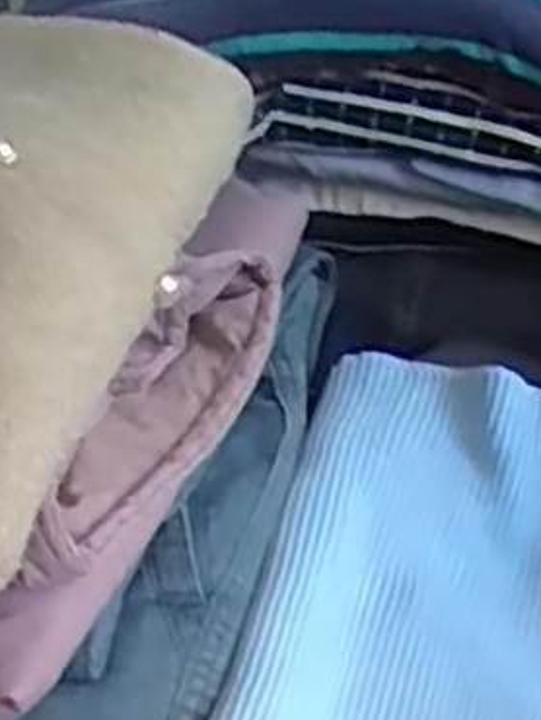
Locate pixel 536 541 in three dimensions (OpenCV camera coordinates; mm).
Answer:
(107, 73, 489)

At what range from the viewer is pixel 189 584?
0.432 meters

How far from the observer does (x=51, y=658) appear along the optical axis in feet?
1.257

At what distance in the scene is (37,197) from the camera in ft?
1.363

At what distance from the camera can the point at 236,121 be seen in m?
0.503

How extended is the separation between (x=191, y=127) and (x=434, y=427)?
15.8cm

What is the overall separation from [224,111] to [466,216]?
13.9 centimetres

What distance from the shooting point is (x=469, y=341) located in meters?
0.592

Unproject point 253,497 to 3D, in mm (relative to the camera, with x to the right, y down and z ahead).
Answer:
(-6, 53, 475)

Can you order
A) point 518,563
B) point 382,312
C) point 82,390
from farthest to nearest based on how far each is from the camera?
point 382,312, point 518,563, point 82,390

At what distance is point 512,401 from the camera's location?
0.513 metres

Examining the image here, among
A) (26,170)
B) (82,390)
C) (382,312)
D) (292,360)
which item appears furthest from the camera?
(382,312)

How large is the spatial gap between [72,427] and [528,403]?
0.216m

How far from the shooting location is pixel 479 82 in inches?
21.38

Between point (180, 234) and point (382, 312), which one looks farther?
point (382, 312)

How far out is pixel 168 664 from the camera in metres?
0.419

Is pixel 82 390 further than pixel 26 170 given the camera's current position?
No

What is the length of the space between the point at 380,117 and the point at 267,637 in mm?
233

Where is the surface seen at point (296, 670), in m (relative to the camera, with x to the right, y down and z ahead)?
(0.009, 0.109, 0.428)

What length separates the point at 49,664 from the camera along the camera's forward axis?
383 millimetres

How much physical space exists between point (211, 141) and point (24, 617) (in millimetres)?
202

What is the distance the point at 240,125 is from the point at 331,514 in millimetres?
162

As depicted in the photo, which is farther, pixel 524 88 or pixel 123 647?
pixel 524 88
